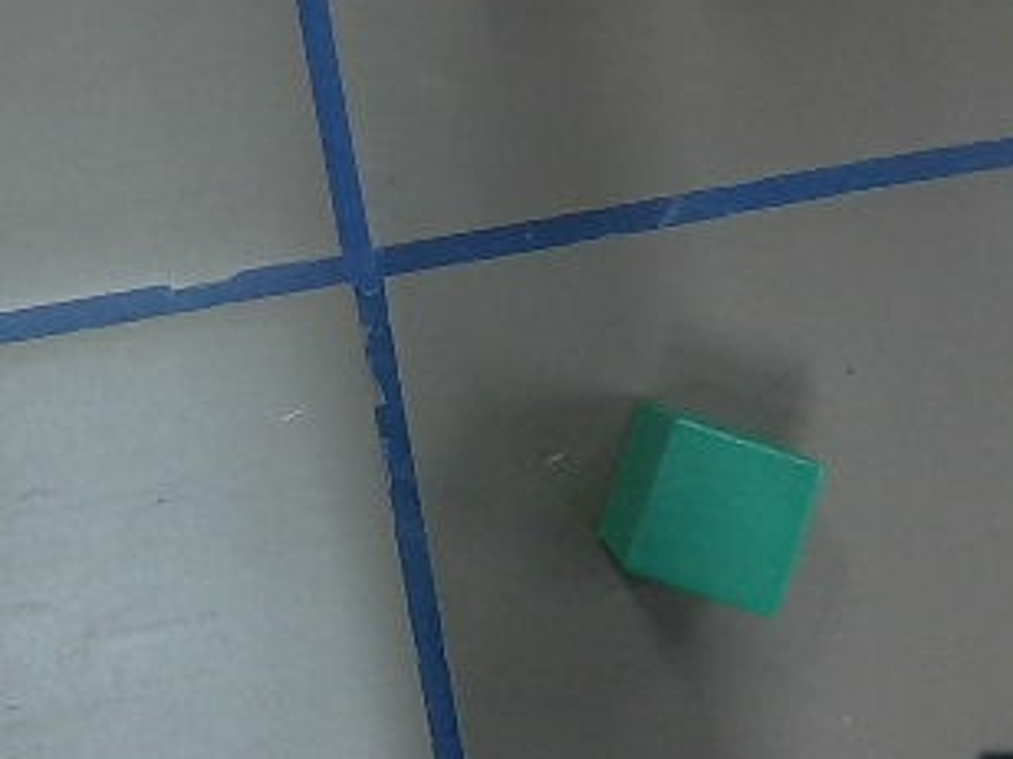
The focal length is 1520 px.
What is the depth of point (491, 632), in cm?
50.3
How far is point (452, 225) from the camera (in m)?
0.497
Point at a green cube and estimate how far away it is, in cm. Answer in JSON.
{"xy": [708, 514], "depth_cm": 45.2}
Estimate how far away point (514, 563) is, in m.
0.502
